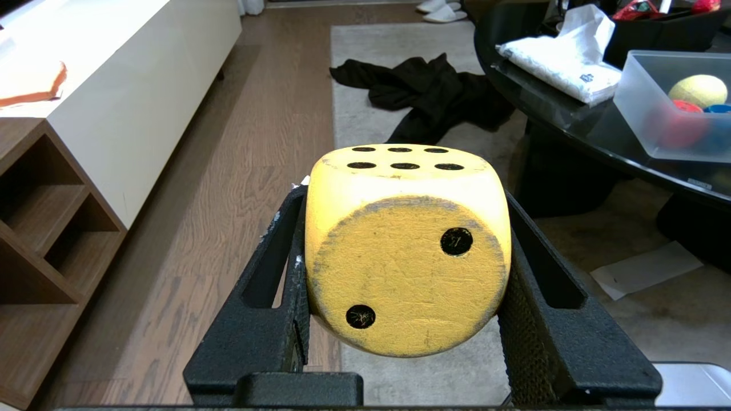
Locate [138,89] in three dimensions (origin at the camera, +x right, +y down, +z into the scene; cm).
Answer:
(-51.0, -28.1, 84.3)

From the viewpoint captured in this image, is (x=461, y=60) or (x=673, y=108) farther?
(x=461, y=60)

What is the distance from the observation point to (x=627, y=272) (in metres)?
0.847

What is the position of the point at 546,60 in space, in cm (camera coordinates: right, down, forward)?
(30.8, -25.8, 62.5)

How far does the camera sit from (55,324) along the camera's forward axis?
637 mm

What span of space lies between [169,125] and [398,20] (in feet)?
4.557

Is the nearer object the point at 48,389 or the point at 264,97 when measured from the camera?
the point at 48,389

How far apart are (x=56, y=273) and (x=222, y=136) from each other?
706 millimetres

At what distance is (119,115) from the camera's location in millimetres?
781

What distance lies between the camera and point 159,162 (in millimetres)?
941

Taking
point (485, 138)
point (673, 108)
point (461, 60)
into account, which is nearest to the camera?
point (673, 108)

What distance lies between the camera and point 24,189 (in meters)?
0.663

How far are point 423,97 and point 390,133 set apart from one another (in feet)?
0.550

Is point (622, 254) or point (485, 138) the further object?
point (485, 138)

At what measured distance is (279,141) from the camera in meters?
1.215

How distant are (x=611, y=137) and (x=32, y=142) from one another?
2.854 ft

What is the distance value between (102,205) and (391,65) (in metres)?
1.221

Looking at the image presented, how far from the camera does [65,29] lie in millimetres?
799

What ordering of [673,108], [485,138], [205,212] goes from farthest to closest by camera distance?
[485,138] > [205,212] > [673,108]

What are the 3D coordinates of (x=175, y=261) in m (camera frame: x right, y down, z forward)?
(-0.450, 0.116, 0.892)

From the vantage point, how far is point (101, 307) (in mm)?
807

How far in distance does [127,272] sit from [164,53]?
55.5 cm

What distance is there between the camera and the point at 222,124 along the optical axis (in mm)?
1286
